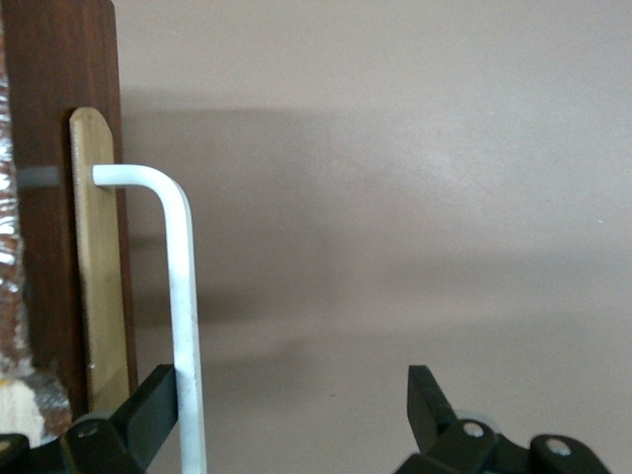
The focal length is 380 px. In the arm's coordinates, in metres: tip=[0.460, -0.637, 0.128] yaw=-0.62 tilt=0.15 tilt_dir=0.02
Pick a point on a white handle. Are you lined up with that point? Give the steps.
White handle: pixel (106, 175)
Where the gripper would land: (286, 321)
Error right in the image ~ -0.071 m
Error up in the image ~ 0.088 m
Image right, in the arm's axes = (cos(yaw), sin(yaw)) = (cos(-0.62), sin(-0.62)) = (0.814, -0.581)
Image up, in the arm's axes = (-sin(yaw), cos(yaw)) = (0.581, 0.814)
Move = error right * image right + error up * image up = -0.071 * (0.814, -0.581) + 0.088 * (0.581, 0.814) = (-0.007, 0.113) m
Goal = tip + move = (0.460, -0.637) + (-0.007, 0.113) = (0.453, -0.524) m
Distance to move = sqrt((-0.007)**2 + 0.113**2) = 0.113 m
Lined up (within 0.02 m)? 0.113 >= 0.02, so no
